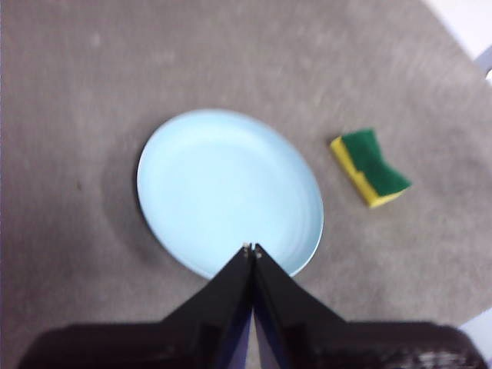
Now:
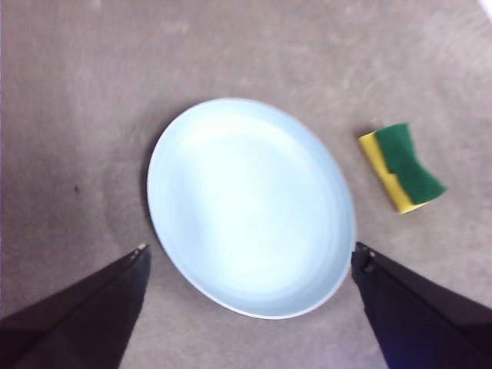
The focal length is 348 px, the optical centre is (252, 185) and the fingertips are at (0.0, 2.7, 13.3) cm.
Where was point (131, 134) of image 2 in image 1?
[124, 141]
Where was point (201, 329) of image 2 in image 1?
[186, 298]
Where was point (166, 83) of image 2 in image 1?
[155, 102]
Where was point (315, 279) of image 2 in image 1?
[288, 259]
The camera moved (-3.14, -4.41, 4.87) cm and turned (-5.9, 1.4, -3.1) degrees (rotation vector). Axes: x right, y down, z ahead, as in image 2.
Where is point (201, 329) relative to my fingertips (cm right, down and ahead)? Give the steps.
Same point in image 1: (186, 298)
Lens distortion: small
Without the rotation = (186, 298) rotated by (5.9, -1.4, 3.1) degrees = (174, 256)
Disparity in y = 256 - 329 = -73 px
Pixels from centre = 256 - 185 = 71 px
Depth = (focal length * move down - pixels from centre * move ahead) / disparity = (348 * (-4.41) - 71 * 4.87) / (-73) = (-1534.68 - 345.77) / (-73) = -1880.45 / (-73) = 25.8 cm
Right of the camera = (x - centre x) * depth / focal length = (201 - 252) * 25.8 / 348 = -3.8 cm
Down from the camera = (y - centre y) * depth / focal length = (329 - 185) * 25.8 / 348 = 10.7 cm
Offset = (right, down, depth) - fingertips = (-3.8, 10.7, 25.8) - (0.0, 2.7, 13.3) = (-3.8, 8.0, 12.5) cm
If I closed now, would that point be between the fingertips? no
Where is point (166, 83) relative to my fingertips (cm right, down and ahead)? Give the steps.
Same point in image 1: (155, 102)
Lens distortion: small
Without the rotation = (155, 102) rotated by (5.9, -1.4, 3.1) degrees = (148, 57)
Disparity in y = 57 - 83 = -26 px
Pixels from centre = 57 - 185 = -128 px
Depth = (focal length * move down - pixels from centre * move ahead) / disparity = (348 * (-4.41) - (-128) * 4.87) / (-26) = (-1534.68 - (-623.36)) / (-26) = -911.32 / (-26) = 35.1 cm
Right of the camera = (x - centre x) * depth / focal length = (166 - 252) * 35.1 / 348 = -8.7 cm
Down from the camera = (y - centre y) * depth / focal length = (83 - 185) * 35.1 / 348 = -10.3 cm
Offset = (right, down, depth) - fingertips = (-8.7, -10.3, 35.1) - (0.0, 2.7, 13.3) = (-8.7, -13.0, 21.8) cm
If I closed now, would that point be between the fingertips? no
